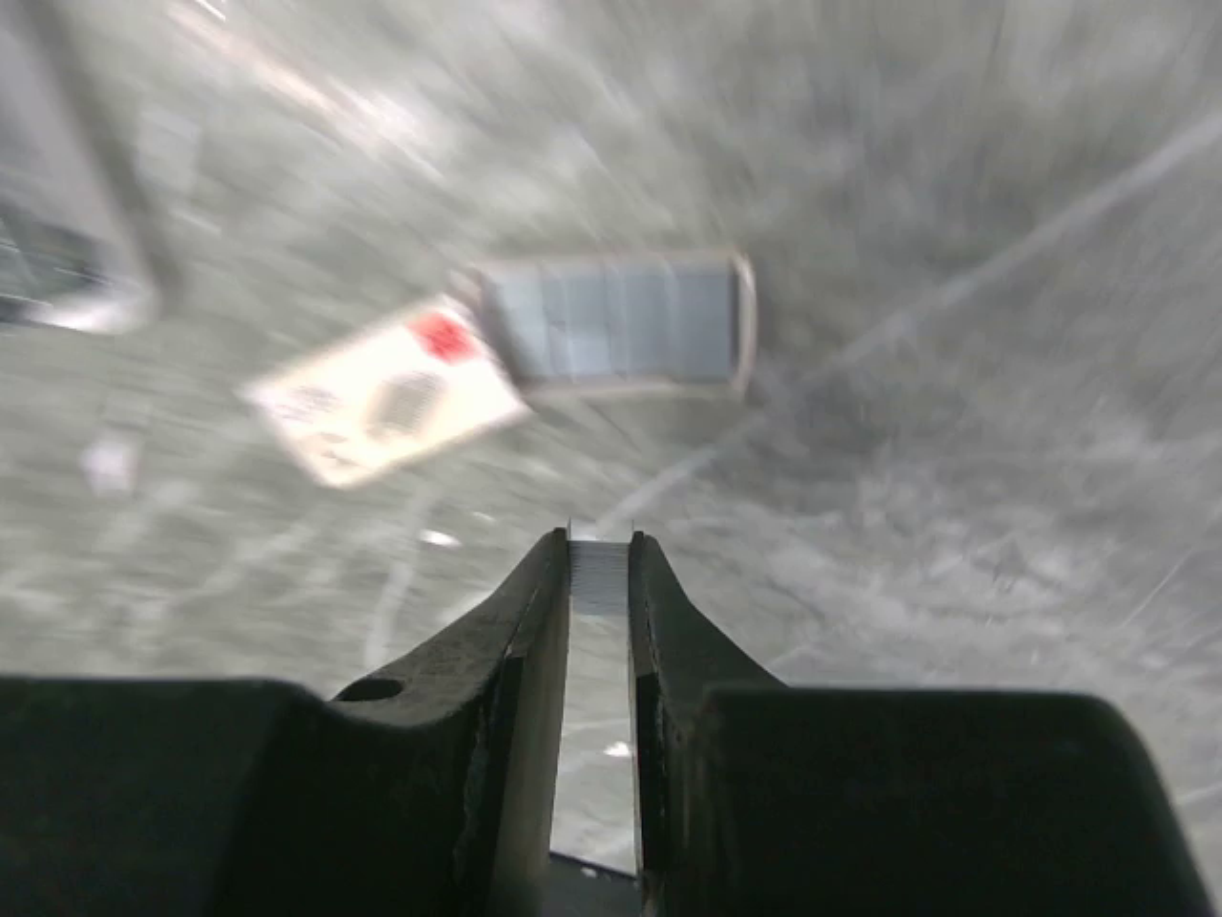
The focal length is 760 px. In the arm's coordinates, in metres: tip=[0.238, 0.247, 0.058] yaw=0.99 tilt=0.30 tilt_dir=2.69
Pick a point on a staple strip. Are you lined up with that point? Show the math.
Staple strip: at (598, 577)
Where the gripper would land: (612, 430)
Error right in the picture ≈ -0.001 m
Error up in the picture ≈ -0.008 m
Picture right, in the arm's axes = (cos(yaw), sin(yaw)) = (cos(0.99), sin(0.99)) = (0.549, 0.836)
Picture up, in the arm's axes = (-sin(yaw), cos(yaw)) = (-0.836, 0.549)
Move = error right × picture right + error up × picture up = -0.001 × (0.549, 0.836) + (-0.008) × (-0.836, 0.549) = (0.006, -0.005) m
New position = tip + move = (0.238, 0.247) + (0.006, -0.005) = (0.244, 0.242) m
Length of the move = √(0.006² + (-0.005)²) = 0.008 m
Lined up (within 0.02 m)? 0.008 < 0.02, so yes
